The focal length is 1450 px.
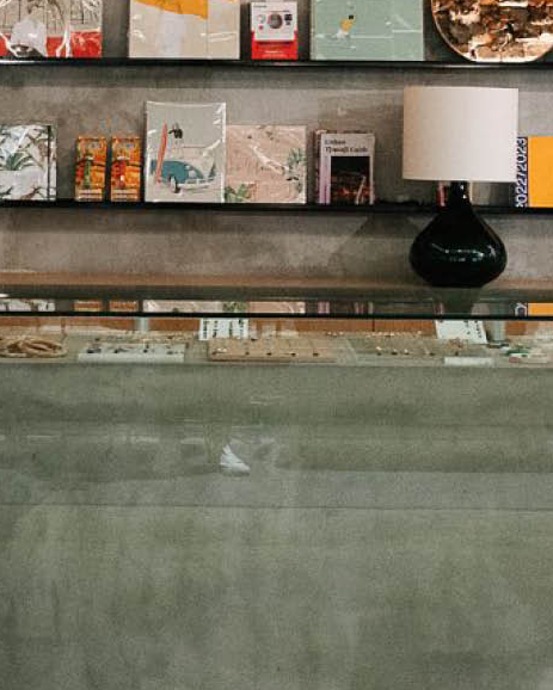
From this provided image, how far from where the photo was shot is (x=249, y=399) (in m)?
3.06

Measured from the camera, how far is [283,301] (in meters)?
3.19

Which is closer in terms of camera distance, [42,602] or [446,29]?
[42,602]

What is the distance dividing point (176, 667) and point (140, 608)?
145 mm

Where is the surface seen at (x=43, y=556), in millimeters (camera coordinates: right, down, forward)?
(-492, 446, 3077)

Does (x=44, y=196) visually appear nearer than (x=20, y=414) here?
No

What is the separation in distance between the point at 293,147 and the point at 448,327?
6.59 ft

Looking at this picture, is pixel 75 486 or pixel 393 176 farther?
pixel 393 176

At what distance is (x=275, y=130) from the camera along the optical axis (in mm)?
4940

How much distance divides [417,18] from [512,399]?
2170 mm

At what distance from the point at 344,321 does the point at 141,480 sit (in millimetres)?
543

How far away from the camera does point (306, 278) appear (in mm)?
5007

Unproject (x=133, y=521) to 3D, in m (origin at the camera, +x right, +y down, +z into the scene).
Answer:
(-0.30, 0.37, 3.08)

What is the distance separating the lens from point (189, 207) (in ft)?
16.1

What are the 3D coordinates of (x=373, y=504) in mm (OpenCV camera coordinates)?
(202, 333, 3104)

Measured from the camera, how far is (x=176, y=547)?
10.1 feet

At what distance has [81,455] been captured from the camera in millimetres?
3062

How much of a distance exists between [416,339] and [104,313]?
2.14 ft

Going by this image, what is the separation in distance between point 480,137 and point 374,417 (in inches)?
67.0

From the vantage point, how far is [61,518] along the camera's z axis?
3.07 m

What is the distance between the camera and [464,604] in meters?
3.13
